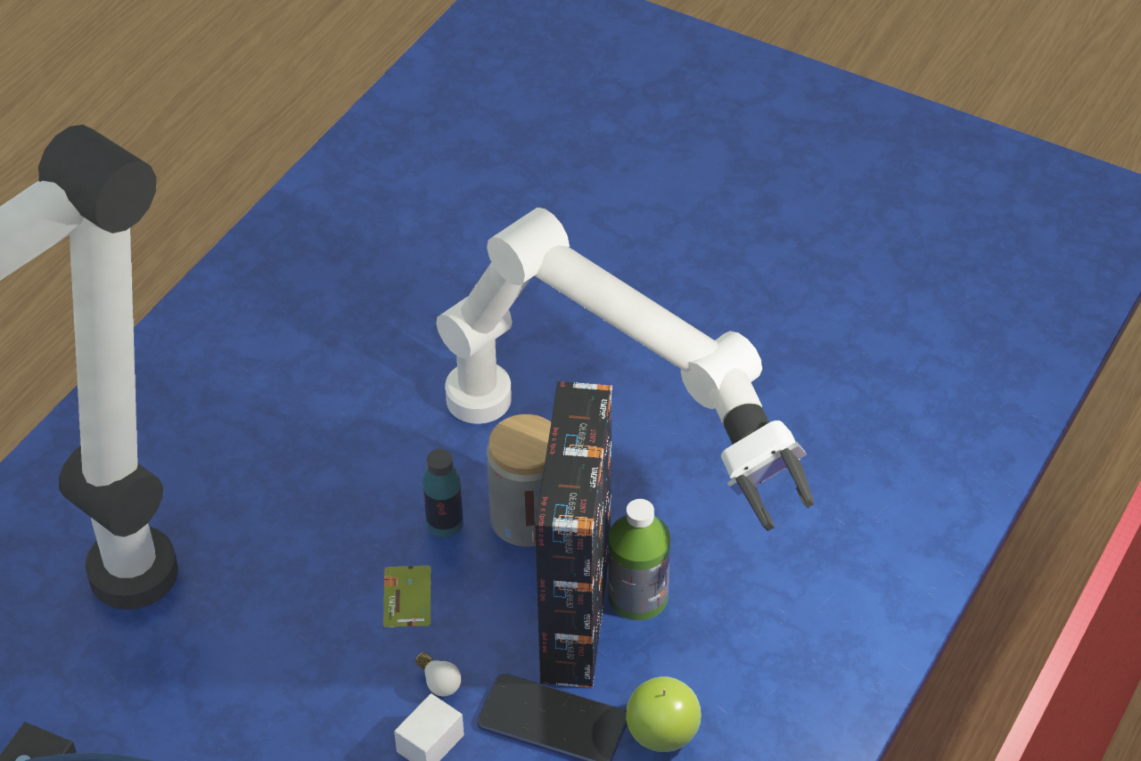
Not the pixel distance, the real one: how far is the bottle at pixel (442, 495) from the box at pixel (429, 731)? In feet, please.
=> 1 foot
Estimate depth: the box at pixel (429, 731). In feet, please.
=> 8 feet
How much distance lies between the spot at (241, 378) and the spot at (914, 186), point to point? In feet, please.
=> 3 feet
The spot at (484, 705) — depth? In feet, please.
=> 8 feet
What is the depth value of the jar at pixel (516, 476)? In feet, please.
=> 8 feet
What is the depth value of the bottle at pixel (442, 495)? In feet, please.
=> 8 feet
